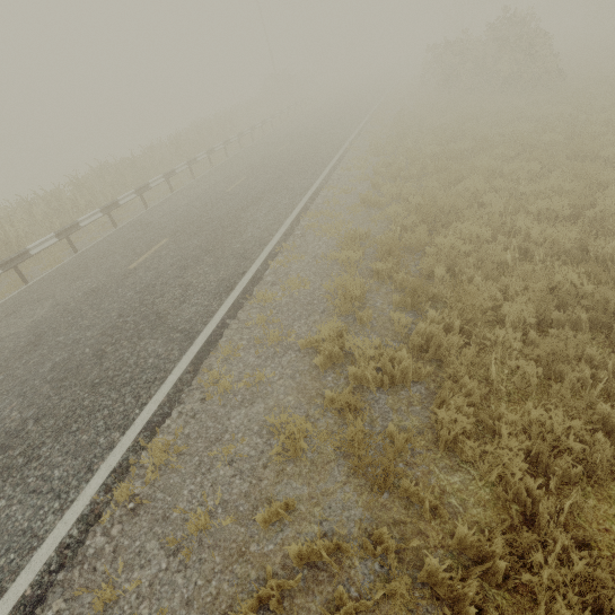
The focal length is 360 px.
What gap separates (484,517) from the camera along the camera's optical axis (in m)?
3.41

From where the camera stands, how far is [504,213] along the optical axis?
7.60m

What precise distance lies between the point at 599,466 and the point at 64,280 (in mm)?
11452

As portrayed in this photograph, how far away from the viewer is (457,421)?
4223 millimetres

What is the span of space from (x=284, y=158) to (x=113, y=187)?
8039mm

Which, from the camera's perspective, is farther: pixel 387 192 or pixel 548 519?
pixel 387 192

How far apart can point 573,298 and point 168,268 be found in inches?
319

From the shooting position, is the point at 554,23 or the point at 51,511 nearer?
the point at 51,511

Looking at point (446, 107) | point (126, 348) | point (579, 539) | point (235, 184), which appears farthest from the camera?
point (446, 107)

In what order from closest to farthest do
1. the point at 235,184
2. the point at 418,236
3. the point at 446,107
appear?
the point at 418,236, the point at 235,184, the point at 446,107

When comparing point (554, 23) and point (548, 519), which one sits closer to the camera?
point (548, 519)

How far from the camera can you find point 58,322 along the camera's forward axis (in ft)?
24.9

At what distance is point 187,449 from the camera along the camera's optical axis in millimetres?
4511

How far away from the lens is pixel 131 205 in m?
16.6

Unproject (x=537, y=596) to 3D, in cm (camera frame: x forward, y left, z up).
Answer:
(275, -173, -218)

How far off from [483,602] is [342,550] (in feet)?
3.79

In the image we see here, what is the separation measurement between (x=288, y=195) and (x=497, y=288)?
786 centimetres

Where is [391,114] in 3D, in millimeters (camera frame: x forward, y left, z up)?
(21429, -4895, 11363)

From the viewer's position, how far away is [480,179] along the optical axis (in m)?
9.20

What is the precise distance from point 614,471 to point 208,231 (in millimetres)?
9769

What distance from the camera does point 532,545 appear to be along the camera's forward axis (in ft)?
9.83

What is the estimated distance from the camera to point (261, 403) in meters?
4.90

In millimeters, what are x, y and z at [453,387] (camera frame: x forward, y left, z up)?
(4322, -1725, -952)
